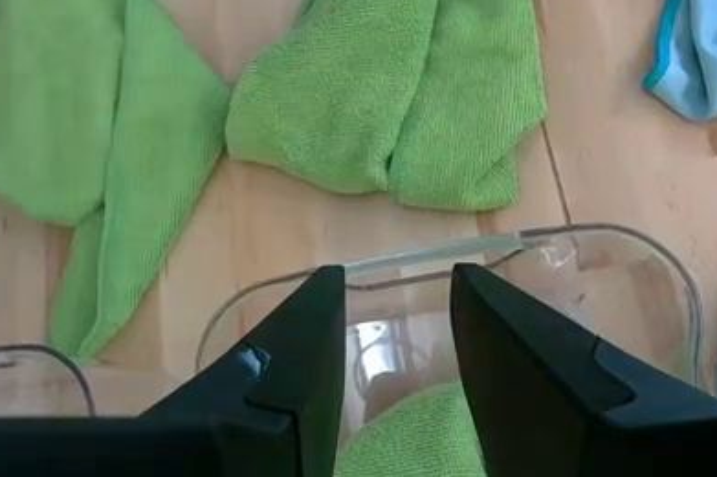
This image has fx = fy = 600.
gap between jaw tips and the green towel at pixel (406,474)? No need to be exact. Don't use digits. -> fifteen centimetres
